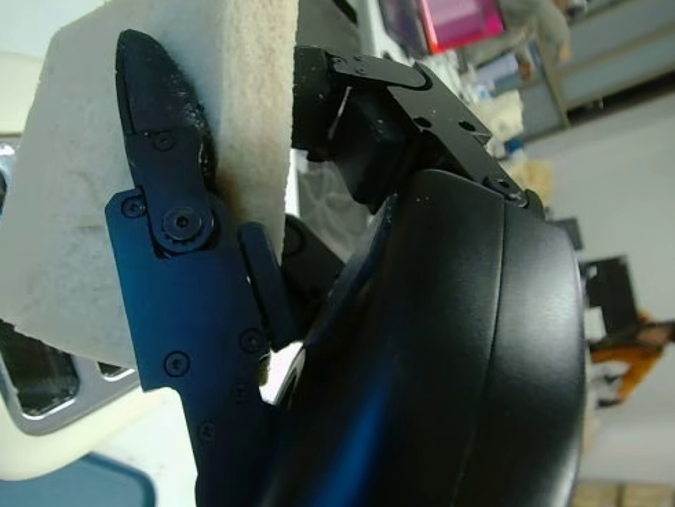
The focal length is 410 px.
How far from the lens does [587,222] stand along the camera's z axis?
402.4 centimetres

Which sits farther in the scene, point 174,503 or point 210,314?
point 174,503

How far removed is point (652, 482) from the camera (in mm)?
2740

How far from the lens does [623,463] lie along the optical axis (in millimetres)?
2928

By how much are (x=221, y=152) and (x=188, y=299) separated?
34 mm

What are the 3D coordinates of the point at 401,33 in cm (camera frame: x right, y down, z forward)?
(19.9, -69.6, 136.3)

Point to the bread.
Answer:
[69, 190]

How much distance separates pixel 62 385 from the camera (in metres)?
0.20

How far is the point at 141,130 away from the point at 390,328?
59mm

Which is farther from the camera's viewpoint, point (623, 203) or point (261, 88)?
point (623, 203)

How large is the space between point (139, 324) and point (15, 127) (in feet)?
0.69

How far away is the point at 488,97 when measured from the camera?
229.6 cm

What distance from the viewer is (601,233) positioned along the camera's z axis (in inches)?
154.20

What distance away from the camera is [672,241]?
3.62 metres

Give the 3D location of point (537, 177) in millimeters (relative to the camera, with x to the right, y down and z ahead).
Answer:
(933, -358, 2080)

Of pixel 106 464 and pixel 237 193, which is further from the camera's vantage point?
pixel 106 464

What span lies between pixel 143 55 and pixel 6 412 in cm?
18.5

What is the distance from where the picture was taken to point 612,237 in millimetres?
3859
